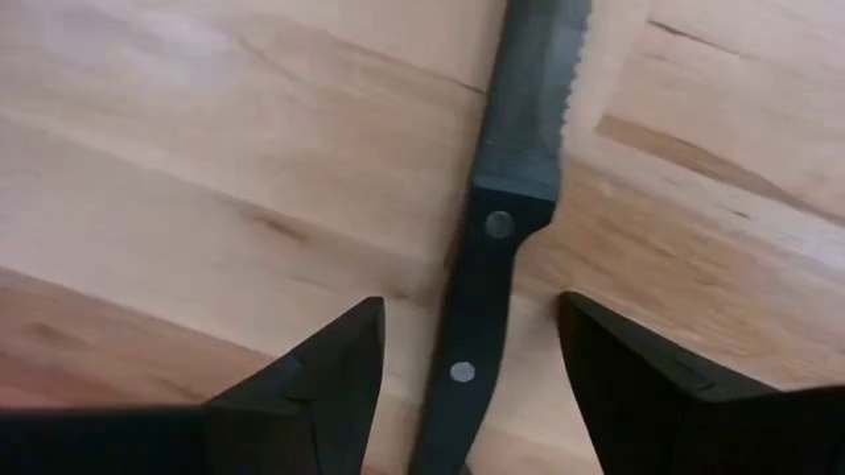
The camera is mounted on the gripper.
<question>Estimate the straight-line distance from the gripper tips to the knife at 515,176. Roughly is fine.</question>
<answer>It measures 4 cm.</answer>
